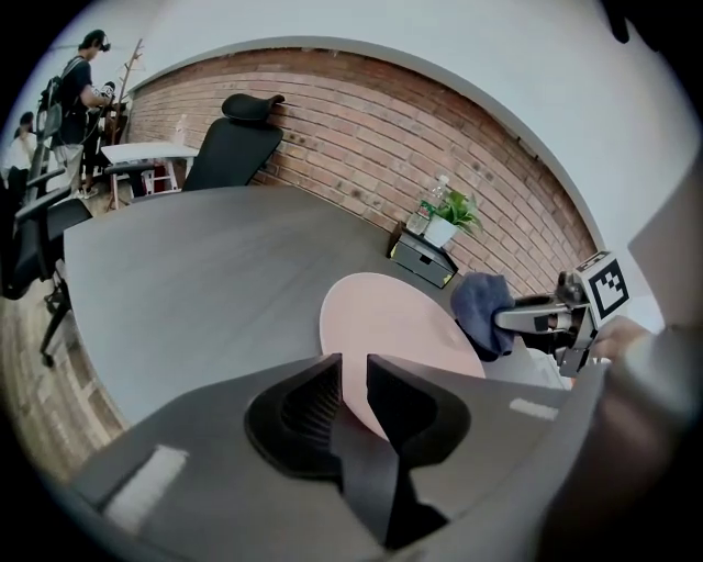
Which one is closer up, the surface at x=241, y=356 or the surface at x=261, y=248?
surface at x=241, y=356

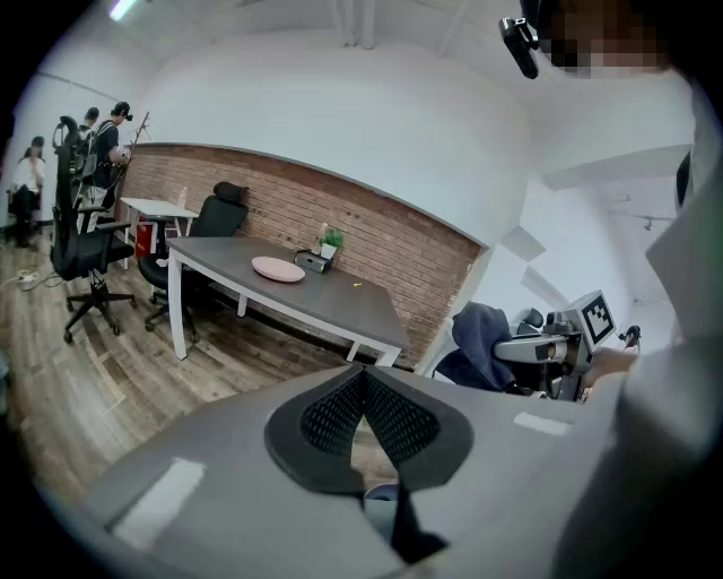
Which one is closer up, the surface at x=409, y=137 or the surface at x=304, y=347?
surface at x=409, y=137

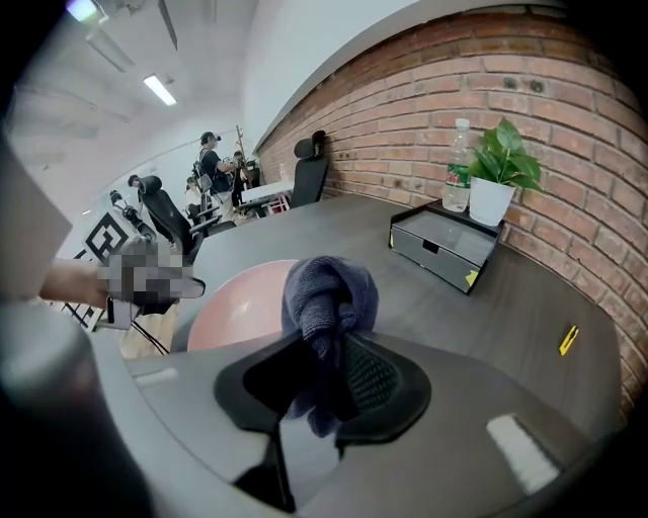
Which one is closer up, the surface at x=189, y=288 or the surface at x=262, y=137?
surface at x=189, y=288

